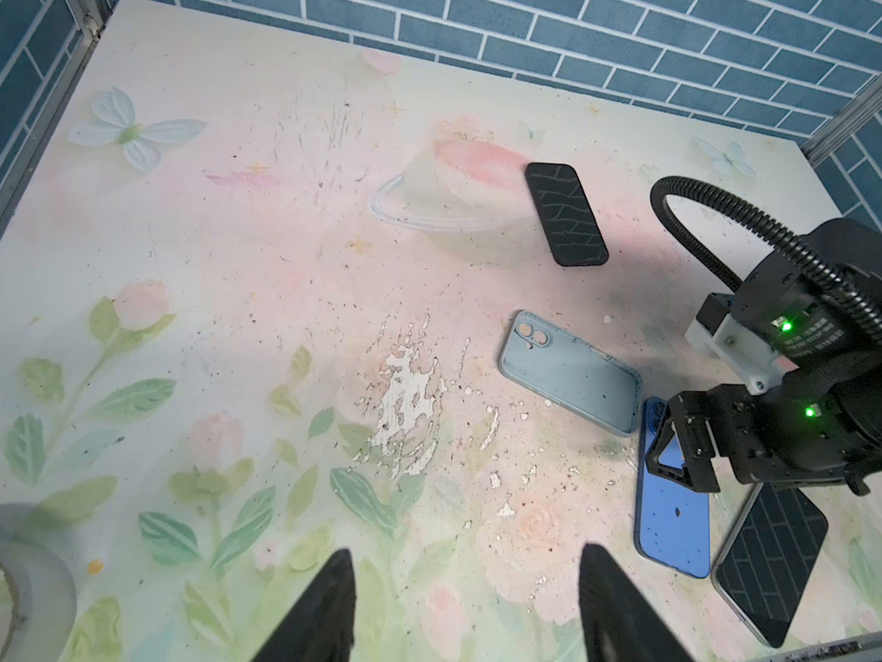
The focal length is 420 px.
- To spot the blue phone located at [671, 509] near the beginning of an edge-to-edge sweep of the photo, should the sweep begin at the left or right edge?
- Right.
- After mirroring the image horizontally, which of the two has the smaller x coordinate, the blue phone or the tape roll?
- The blue phone.
- If you push the tape roll sideways from its left side, as seen from the camera, does it move toward the gripper or away from the gripper?
- Toward the gripper.
- For an observer way out past the blue phone and the tape roll, facing the camera, which would be the background object, the tape roll or the blue phone?
- The tape roll.
